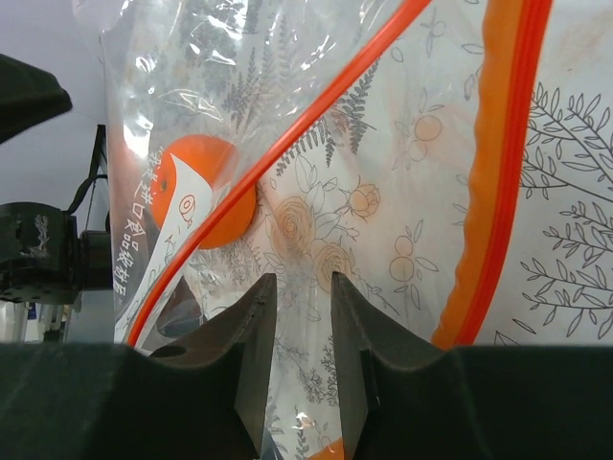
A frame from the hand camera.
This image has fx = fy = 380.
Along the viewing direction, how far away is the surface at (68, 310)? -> 30.3 in
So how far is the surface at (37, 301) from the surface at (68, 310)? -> 20.1 in
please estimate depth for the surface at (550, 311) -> 4.8 in
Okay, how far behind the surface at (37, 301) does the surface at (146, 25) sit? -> 3.4 in
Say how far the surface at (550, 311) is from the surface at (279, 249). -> 5.8 in
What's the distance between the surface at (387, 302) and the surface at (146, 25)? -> 16.8 in
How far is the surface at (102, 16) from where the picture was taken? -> 19.8 in
